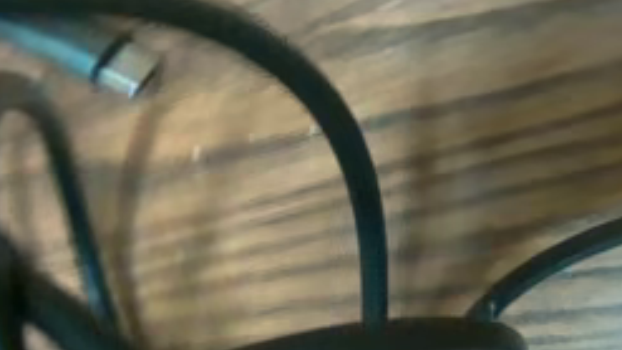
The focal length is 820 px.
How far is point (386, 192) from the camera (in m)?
0.137
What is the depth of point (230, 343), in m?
0.160
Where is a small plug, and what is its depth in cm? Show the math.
Position in the image: (94, 51)
Endpoints: (25, 17), (150, 77)
Size in pixels = √((150 − 25)² + (77 − 17)²) = 139 px
Physical size ≈ 2.5 cm
Depth = focal length × physical size / size in pixels = 820 × 2.5 / 139 = 14.7 cm
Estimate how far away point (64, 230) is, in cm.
16.5
